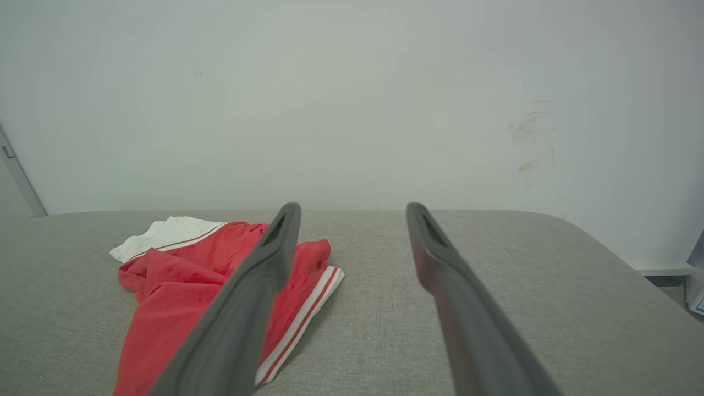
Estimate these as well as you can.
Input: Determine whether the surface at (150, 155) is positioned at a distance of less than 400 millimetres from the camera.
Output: no
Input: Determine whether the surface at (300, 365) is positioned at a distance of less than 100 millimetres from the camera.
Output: no
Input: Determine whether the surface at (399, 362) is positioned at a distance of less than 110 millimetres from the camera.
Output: no
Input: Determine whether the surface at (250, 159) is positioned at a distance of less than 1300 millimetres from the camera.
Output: yes
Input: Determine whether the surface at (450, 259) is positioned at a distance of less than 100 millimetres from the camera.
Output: yes
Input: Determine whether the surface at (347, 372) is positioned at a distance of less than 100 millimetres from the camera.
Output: no
